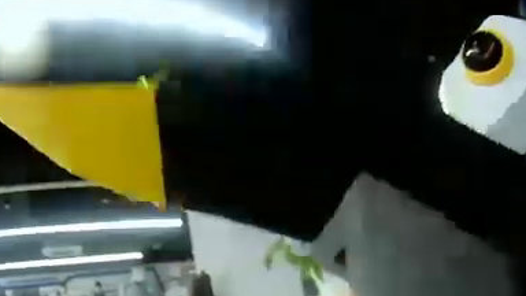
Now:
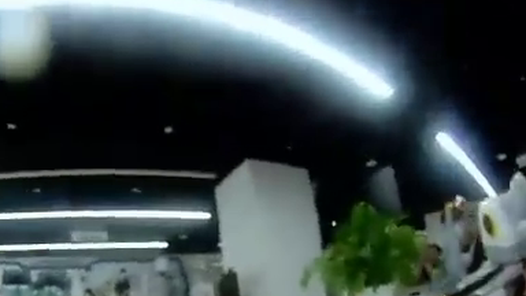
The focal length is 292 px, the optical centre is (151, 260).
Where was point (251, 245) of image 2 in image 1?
[224, 248]
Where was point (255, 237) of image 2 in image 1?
[227, 239]
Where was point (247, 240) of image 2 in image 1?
[219, 243]
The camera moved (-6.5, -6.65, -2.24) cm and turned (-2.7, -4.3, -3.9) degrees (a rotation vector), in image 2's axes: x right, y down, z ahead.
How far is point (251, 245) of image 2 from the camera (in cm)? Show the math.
In image 1: (224, 248)
Lens distortion: small
Without the rotation = (224, 248) rotated by (2.7, 4.3, 3.9) degrees = (249, 240)
Disparity in y = 240 − 245 = -5 px, too small to triangulate
Estimated depth ≈ 351.8 cm
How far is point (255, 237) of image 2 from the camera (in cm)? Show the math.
In image 1: (227, 239)
Lens distortion: small
Without the rotation = (227, 239) rotated by (2.7, 4.3, 3.9) degrees = (253, 231)
Disparity in y = 231 − 237 = -6 px, too small to triangulate
Estimated depth ≈ 342.2 cm
